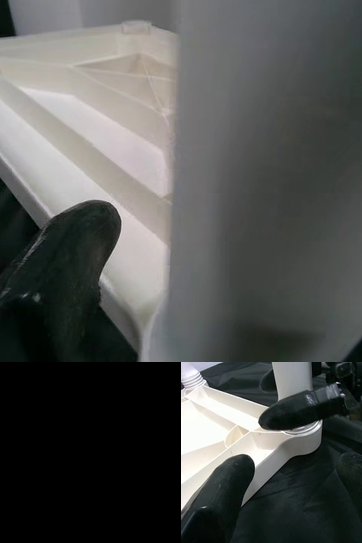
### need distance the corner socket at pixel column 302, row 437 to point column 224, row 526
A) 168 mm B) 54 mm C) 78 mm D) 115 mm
D

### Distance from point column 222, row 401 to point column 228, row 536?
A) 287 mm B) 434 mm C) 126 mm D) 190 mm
A

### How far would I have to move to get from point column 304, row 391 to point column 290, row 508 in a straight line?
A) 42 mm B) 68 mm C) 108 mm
C

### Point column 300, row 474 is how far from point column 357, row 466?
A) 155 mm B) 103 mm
B

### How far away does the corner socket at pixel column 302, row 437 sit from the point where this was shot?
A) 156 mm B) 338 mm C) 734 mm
A

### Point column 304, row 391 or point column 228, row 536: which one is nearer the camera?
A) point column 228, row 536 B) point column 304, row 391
A

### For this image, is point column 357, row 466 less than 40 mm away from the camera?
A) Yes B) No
B

